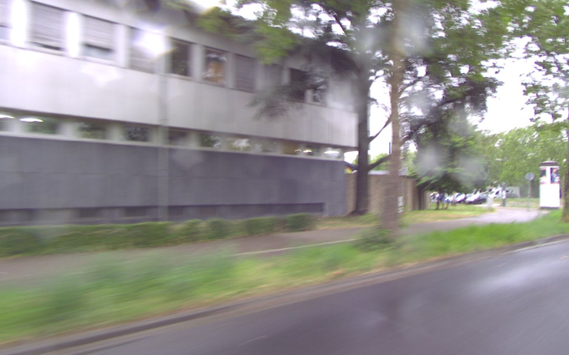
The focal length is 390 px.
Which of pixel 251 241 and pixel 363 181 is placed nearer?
pixel 251 241

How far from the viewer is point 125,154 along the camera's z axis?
1482cm

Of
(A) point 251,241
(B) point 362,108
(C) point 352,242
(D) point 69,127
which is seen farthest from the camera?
(B) point 362,108

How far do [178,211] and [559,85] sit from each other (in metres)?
15.1

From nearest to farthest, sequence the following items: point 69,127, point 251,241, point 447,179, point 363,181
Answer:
point 251,241 < point 69,127 < point 363,181 < point 447,179

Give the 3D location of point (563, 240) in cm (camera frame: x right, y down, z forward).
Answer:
(812, 177, 1116)

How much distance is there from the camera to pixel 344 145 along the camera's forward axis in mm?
21393

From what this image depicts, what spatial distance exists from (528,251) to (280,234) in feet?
21.6

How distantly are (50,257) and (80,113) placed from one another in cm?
656

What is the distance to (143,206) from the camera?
1523cm

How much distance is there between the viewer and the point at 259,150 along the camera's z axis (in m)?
18.5

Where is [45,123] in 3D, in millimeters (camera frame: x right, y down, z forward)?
(-9002, -1945, 15002)

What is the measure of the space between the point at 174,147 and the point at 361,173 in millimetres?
8574

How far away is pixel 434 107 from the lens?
16127 mm

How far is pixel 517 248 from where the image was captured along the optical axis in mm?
9664

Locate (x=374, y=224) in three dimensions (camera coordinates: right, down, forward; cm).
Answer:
(194, 99, 836)

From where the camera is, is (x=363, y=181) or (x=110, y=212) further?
(x=363, y=181)

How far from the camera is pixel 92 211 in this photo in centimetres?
1427

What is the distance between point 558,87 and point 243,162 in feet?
44.6

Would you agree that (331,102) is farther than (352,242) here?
Yes

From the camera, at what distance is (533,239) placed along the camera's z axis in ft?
34.9

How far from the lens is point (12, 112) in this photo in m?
12.8

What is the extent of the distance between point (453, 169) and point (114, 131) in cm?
2233
